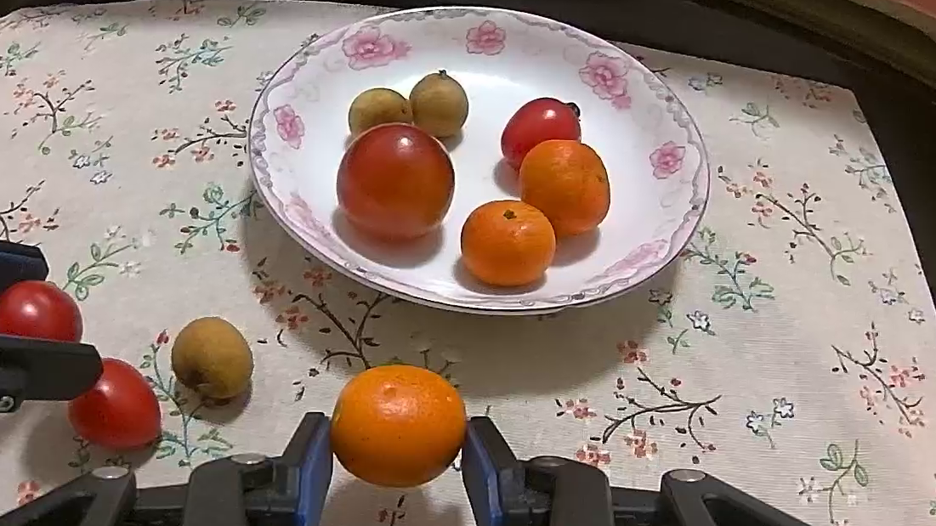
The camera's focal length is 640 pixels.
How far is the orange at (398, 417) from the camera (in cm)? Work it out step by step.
True span ≈ 2.7 cm
Edge pixels: (390, 486), (405, 365)
Span in the image = sqrt((405 - 390)^2 + (486 - 365)^2) = 122 px
Depth = focal length * true span / span in the image = 640 * 2.7 / 122 = 14.2 cm
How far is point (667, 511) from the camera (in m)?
0.08
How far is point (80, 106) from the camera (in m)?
0.30
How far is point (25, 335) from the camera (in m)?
0.15
